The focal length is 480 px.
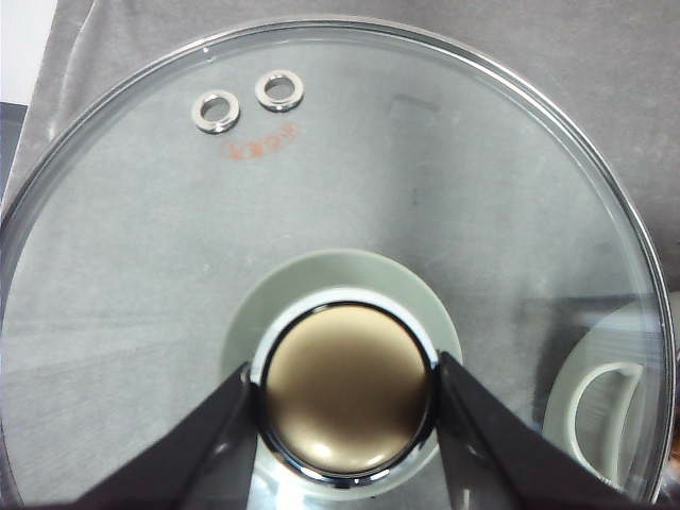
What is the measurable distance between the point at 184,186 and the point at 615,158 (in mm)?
388

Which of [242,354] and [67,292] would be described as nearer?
[242,354]

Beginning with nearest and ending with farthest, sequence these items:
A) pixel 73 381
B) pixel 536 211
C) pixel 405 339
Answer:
pixel 405 339
pixel 73 381
pixel 536 211

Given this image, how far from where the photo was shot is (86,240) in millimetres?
400

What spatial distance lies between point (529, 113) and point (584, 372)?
0.22 m

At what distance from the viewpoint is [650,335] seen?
0.563ft

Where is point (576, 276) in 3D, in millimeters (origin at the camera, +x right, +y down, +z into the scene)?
(185, 19, 403)

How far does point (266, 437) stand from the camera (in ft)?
0.35

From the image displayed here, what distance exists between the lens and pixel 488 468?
0.09 m

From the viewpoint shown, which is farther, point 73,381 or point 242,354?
point 73,381

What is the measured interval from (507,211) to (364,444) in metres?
0.37

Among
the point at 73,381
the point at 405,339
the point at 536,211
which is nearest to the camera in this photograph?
the point at 405,339

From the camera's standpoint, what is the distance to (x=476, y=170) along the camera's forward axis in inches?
17.24

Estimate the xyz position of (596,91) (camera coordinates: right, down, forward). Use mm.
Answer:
(226, -151, 452)

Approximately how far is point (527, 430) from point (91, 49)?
1.636 ft

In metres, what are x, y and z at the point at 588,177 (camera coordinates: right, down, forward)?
(0.085, -0.028, 0.176)

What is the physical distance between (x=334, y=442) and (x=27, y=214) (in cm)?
13.3

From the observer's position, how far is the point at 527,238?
43.6 centimetres

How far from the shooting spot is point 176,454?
8.1 cm

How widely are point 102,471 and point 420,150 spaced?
38.2cm

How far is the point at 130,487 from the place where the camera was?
2.86 inches

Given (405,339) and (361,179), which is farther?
(361,179)

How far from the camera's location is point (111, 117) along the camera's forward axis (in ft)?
0.54
